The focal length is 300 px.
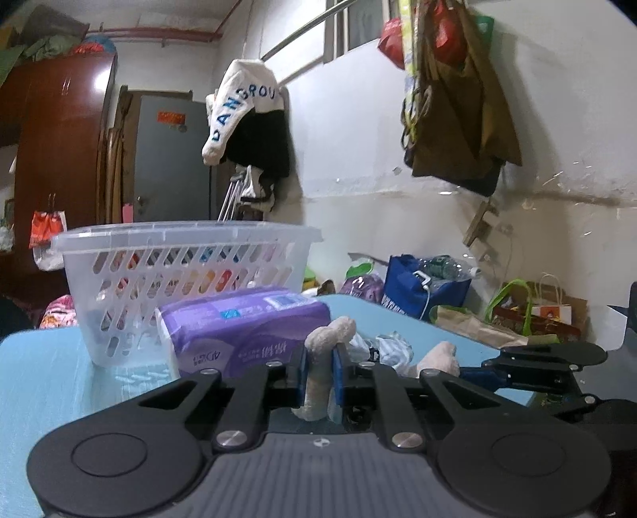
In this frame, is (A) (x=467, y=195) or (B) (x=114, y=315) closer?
(B) (x=114, y=315)

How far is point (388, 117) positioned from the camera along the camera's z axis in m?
0.945

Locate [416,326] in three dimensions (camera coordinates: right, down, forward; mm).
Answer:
(140, 62, 409)

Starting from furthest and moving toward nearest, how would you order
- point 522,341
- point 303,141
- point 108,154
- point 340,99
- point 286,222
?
point 108,154 → point 286,222 → point 303,141 → point 340,99 → point 522,341

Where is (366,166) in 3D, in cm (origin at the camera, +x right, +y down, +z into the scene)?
(18.2, -44.5, 106.9)

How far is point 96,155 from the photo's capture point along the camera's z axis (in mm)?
1652

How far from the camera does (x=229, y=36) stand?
2059 millimetres

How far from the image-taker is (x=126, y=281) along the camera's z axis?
215 millimetres

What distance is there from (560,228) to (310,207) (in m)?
1.069

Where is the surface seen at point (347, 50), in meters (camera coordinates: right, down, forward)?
(0.141, -1.155, 1.137)

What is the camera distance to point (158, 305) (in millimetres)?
239

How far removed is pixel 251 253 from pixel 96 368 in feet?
0.652

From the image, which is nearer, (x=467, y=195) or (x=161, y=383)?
(x=161, y=383)

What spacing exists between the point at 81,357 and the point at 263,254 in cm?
23.1

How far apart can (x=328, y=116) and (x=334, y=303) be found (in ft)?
3.451

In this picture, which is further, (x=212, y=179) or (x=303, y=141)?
(x=212, y=179)

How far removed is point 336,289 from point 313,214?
1.217ft

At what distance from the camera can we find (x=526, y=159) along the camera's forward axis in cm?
59.5

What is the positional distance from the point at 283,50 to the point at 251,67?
0.392m

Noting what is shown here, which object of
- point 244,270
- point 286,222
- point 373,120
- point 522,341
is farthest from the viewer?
point 286,222

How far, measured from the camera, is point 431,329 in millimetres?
400

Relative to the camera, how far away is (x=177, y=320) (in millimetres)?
178

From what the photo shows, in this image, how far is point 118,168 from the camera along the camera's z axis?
6.859 feet
